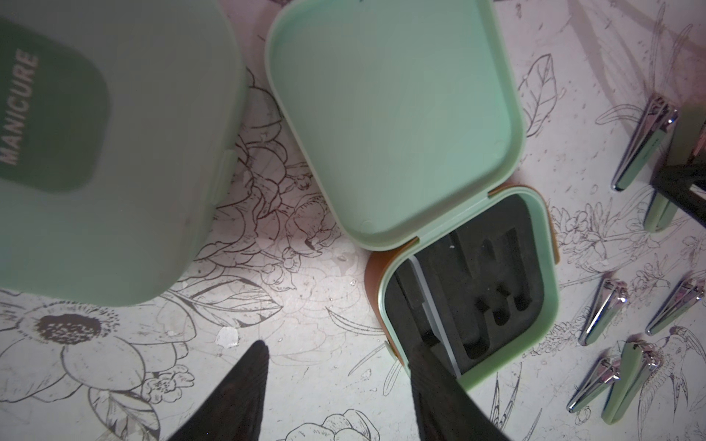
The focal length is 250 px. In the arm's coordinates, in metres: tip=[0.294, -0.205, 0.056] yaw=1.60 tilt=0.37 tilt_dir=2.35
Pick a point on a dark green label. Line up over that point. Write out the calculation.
Dark green label: pixel (52, 85)
Going straight down, the gripper lands at: (319, 296)
Offset right in the picture ≈ -0.079 m
Offset up in the picture ≈ 0.090 m
Picture right, in the arm's axes = (cos(yaw), sin(yaw)) = (cos(1.60), sin(1.60)) = (-0.029, 1.000)
Picture up, in the arm's axes = (-sin(yaw), cos(yaw)) = (-1.000, -0.029)
Move = offset right × picture right + offset up × picture up = -0.079 × (-0.029, 1.000) + 0.090 × (-1.000, -0.029) = (-0.088, -0.082) m
Goal = tip + move = (0.294, -0.205) + (-0.088, -0.082) = (0.206, -0.287) m
Distance to move = √((-0.088)² + (-0.082)²) = 0.120 m
Lined up before the move (within 0.02 m)? 0.120 ≥ 0.02, so no
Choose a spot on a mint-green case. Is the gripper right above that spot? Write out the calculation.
Mint-green case: pixel (391, 75)
Going straight down, the gripper lands at: (319, 296)
Offset right in the picture ≈ 0.036 m
Offset up in the picture ≈ 0.106 m
Picture right, in the arm's axes = (cos(yaw), sin(yaw)) = (cos(1.60), sin(1.60)) = (-0.029, 1.000)
Picture up, in the arm's axes = (-sin(yaw), cos(yaw)) = (-1.000, -0.029)
Move = offset right × picture right + offset up × picture up = 0.036 × (-0.029, 1.000) + 0.106 × (-1.000, -0.029) = (-0.107, 0.033) m
Goal = tip + move = (0.294, -0.205) + (-0.107, 0.033) = (0.187, -0.172) m
Distance to move = √((-0.107)² + 0.033²) = 0.112 m
Lined up (within 0.02 m)? 0.112 ≥ 0.02, so no
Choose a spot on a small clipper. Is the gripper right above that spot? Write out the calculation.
Small clipper: pixel (611, 297)
Going straight down, the gripper lands at: (319, 296)
Offset right in the picture ≈ 0.225 m
Offset up in the picture ≈ -0.030 m
Picture right, in the arm's axes = (cos(yaw), sin(yaw)) = (cos(1.60), sin(1.60)) = (-0.029, 1.000)
Picture up, in the arm's axes = (-sin(yaw), cos(yaw)) = (-1.000, -0.029)
Move = offset right × picture right + offset up × picture up = 0.225 × (-0.029, 1.000) + (-0.030) × (-1.000, -0.029) = (0.023, 0.226) m
Goal = tip + move = (0.294, -0.205) + (0.023, 0.226) = (0.317, 0.021) m
Distance to move = √(0.023² + 0.226²) = 0.227 m
Lined up (within 0.02 m)? 0.227 ≥ 0.02, so no
